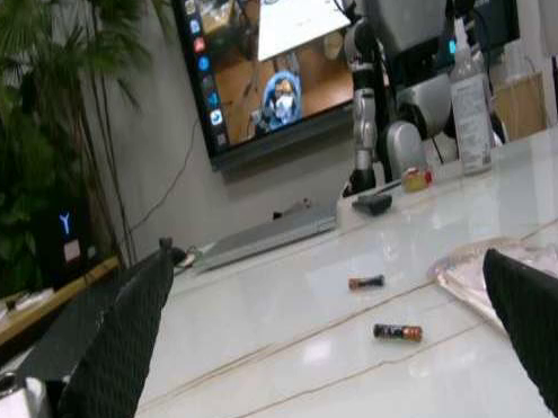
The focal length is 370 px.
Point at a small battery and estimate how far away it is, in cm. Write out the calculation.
Position in the image: (381, 330)
Opposite edges: (373, 331), (422, 333)
Apparent span = sqrt((422 - 373)^2 + (333 - 331)^2) = 49 px
Physical span ≈ 4.2 cm
Distance from the camera = focal length * physical span / apparent span = 370 * 4.2 / 49 = 31.7 cm
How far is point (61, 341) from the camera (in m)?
0.077
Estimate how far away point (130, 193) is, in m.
2.662
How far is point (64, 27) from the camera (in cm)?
229.2
